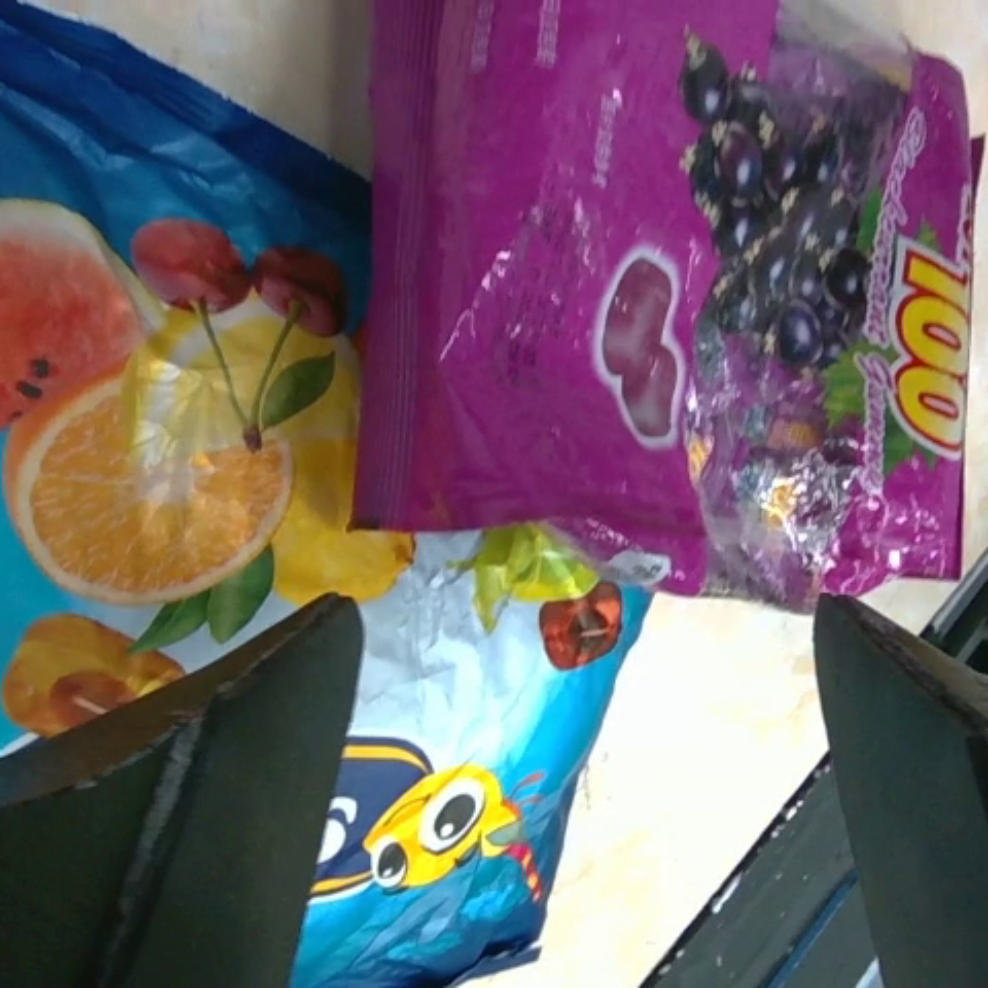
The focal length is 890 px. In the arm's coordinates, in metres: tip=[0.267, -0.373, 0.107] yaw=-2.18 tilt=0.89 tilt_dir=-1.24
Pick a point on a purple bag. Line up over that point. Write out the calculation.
Purple bag: at (669, 330)
Where the gripper would land: (445, 548)
Offset right in the picture ≈ 0.030 m
Offset up in the picture ≈ 0.046 m
Picture right, in the arm's axes = (cos(yaw), sin(yaw)) = (cos(-2.18), sin(-2.18)) = (-0.572, -0.820)
Picture up, in the arm's axes = (-sin(yaw), cos(yaw)) = (0.820, -0.572)
Move = offset right × picture right + offset up × picture up = 0.030 × (-0.572, -0.820) + 0.046 × (0.820, -0.572) = (0.021, -0.051) m
New position = tip + move = (0.267, -0.373) + (0.021, -0.051) = (0.288, -0.424) m
Distance to move = √(0.021² + (-0.051)²) = 0.055 m
Lined up before moving (within 0.02 m)? 0.055 ≥ 0.02, so no
